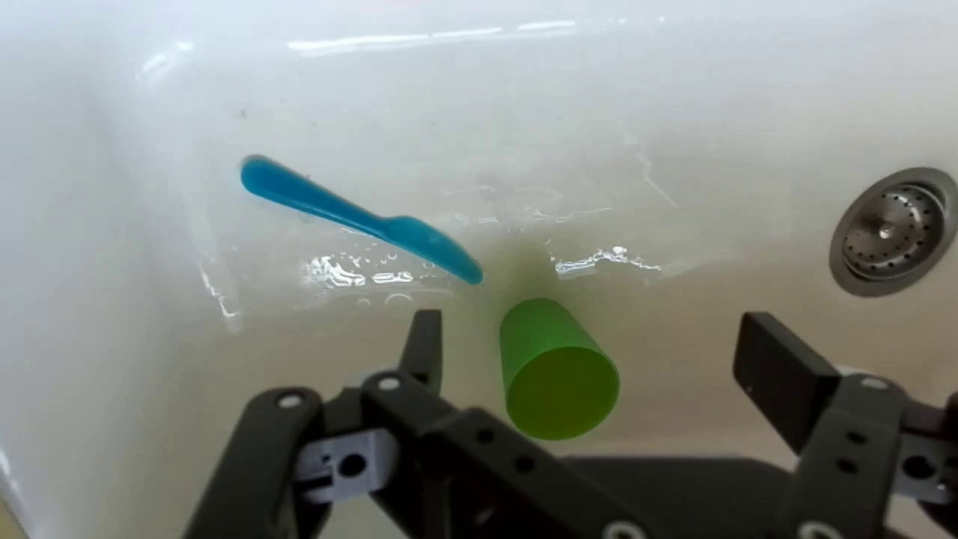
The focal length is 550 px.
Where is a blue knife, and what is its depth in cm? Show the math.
Pixel: (363, 219)
Endpoints: (240, 167), (479, 266)
Span in pixels = √((479 - 240)² + (266 - 167)²) = 259 px
Physical span ≈ 17.0 cm
Depth = focal length · physical span / span in pixels = 550 · 17.0 / 259 = 36.1 cm
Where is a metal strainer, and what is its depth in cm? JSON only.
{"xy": [891, 230], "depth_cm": 43.5}
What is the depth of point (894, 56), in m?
0.367
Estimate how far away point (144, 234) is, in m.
0.337
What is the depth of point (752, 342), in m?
0.151
